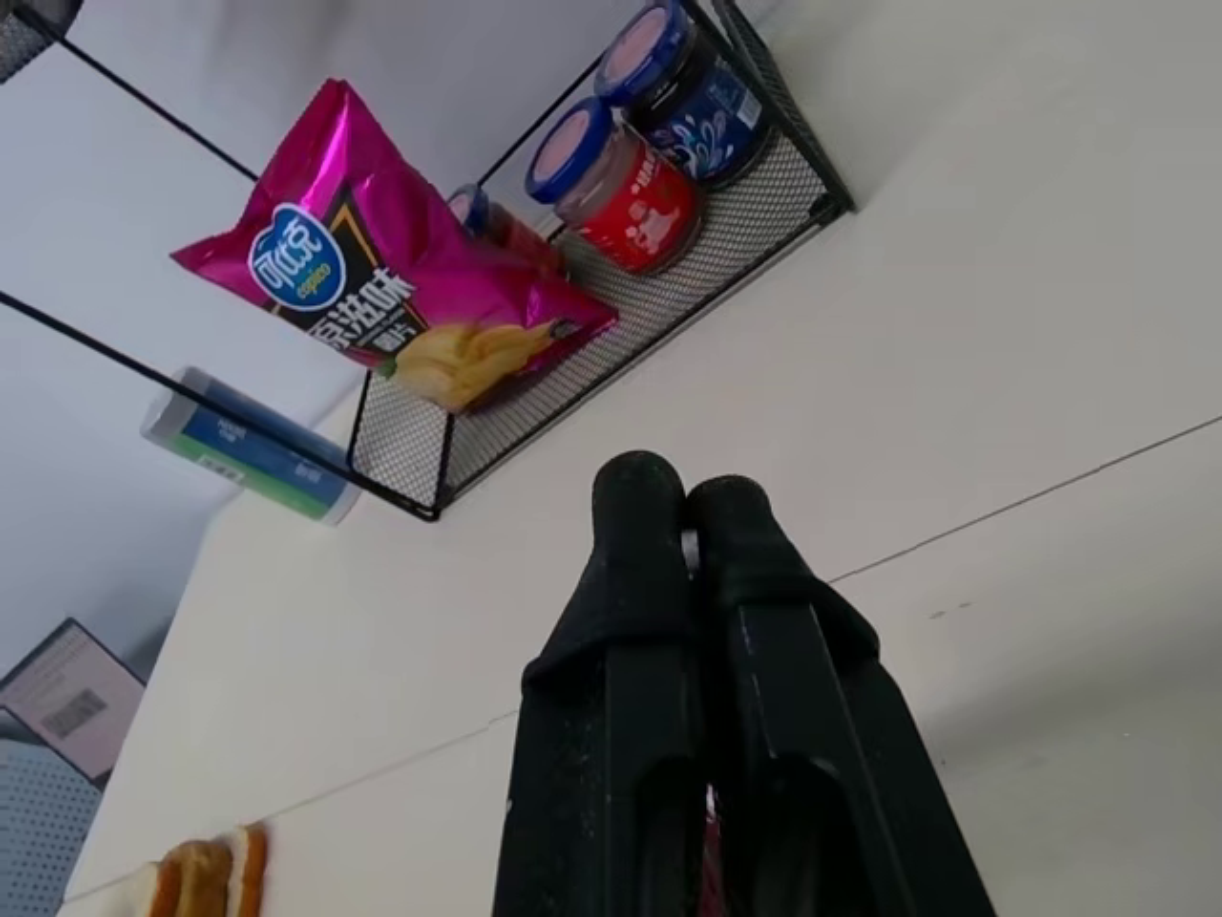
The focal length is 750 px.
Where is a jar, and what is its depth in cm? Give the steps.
Location: (604, 180)
Edges: (548, 132), (682, 251)
Size in the image = sqrt((682 - 548)^2 + (251 - 132)^2) = 179 px
Actual size: about 9.5 cm
Distance = focal length * actual size / size in the image = 750 * 9.5 / 179 = 39.8 cm
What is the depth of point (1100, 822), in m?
0.166
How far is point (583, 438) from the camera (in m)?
0.396
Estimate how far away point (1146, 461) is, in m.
0.192
